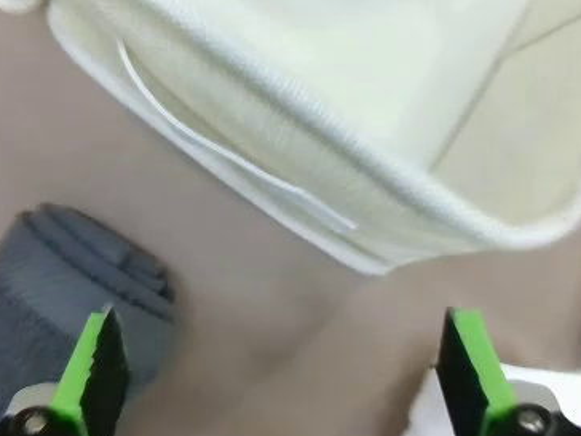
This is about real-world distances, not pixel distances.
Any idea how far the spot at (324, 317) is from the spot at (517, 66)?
roughly 158 mm
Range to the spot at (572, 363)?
roughly 301 mm
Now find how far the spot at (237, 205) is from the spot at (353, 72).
roughly 89 mm
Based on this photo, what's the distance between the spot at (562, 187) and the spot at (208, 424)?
roughly 191 mm
